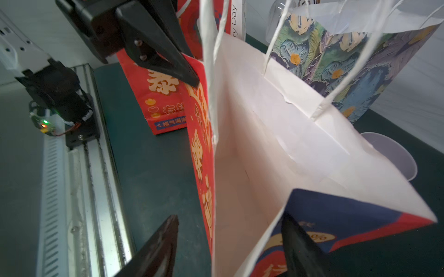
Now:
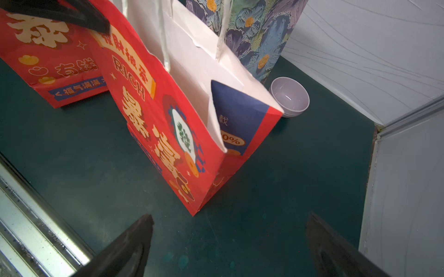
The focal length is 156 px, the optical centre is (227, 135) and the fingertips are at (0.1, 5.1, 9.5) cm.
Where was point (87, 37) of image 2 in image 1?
[183, 87]
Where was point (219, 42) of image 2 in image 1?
[324, 101]
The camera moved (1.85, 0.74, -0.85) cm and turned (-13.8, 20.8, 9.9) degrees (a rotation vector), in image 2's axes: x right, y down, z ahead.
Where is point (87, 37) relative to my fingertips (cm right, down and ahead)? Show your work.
Match in image 1: (183, 87)
Lens distortion: small
Without the rotation = (183, 87) rotated by (13.8, -20.8, -9.9) degrees = (85, 42)
Shift in y = 42 - 37 = 5 px, too small to triangulate
Depth by eye ~ 18.9 cm
Right of the camera ~ -17.0 cm
Down from the camera ~ -11.1 cm
Offset = (right, down, depth) - fingertips = (-17.0, -11.1, 18.9) - (0.1, 5.1, 9.5) = (-17.1, -16.2, 9.4) cm
Between the fingers? no
